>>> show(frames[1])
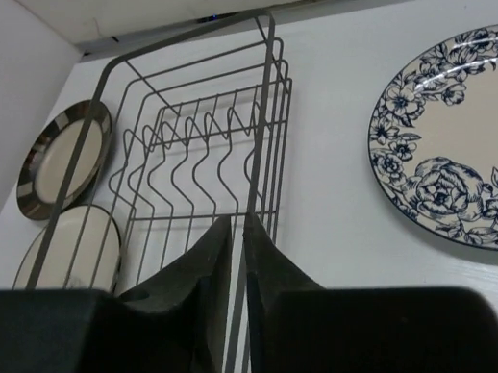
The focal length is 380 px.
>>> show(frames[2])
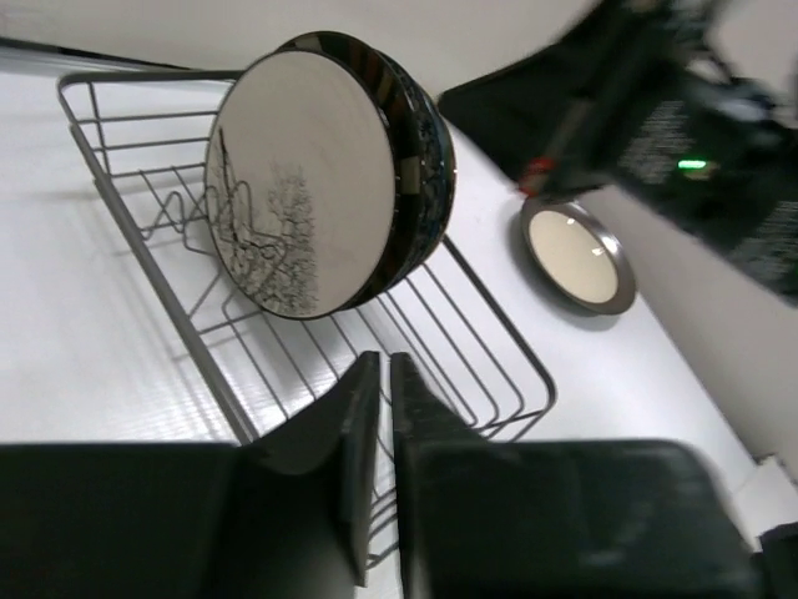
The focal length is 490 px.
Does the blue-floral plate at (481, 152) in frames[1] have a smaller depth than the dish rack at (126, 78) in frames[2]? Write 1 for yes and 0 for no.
1

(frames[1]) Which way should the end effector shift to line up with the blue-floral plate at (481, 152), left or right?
right

